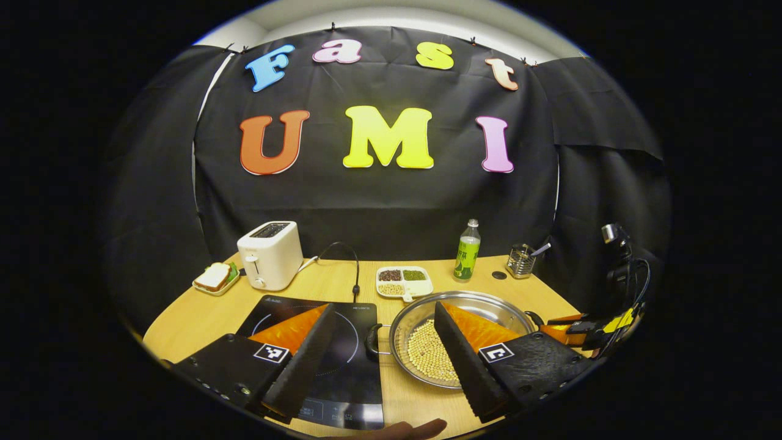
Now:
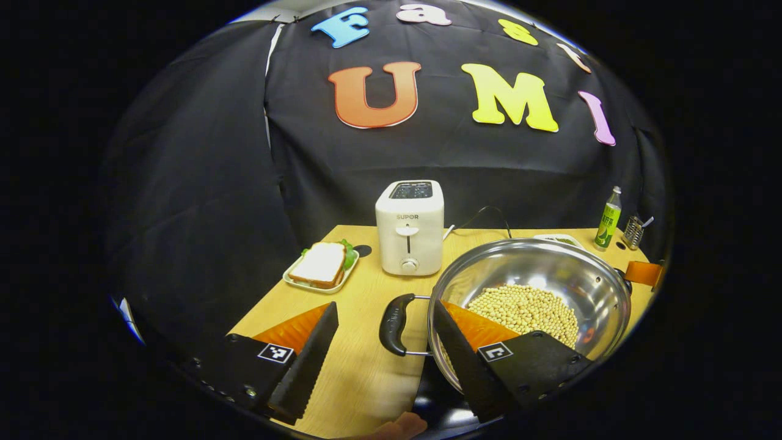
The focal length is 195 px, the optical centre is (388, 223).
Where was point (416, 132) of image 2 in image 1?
[294, 179]
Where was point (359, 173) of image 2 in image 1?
[253, 211]
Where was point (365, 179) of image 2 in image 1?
[258, 217]
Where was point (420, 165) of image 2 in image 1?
[297, 207]
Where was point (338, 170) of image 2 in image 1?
[239, 207]
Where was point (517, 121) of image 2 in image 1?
[386, 162]
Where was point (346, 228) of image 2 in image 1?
hidden
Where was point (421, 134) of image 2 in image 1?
[298, 180]
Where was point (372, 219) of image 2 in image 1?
hidden
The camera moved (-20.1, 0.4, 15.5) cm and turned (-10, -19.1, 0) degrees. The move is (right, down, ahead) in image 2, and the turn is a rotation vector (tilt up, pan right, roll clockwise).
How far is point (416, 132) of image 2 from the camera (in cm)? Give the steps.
Match in image 1: (294, 179)
Lens distortion: too large to triangulate
Estimated depth ≈ 51.1 cm
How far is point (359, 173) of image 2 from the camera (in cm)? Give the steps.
Match in image 1: (253, 211)
Lens distortion: too large to triangulate
Estimated depth ≈ 58.8 cm
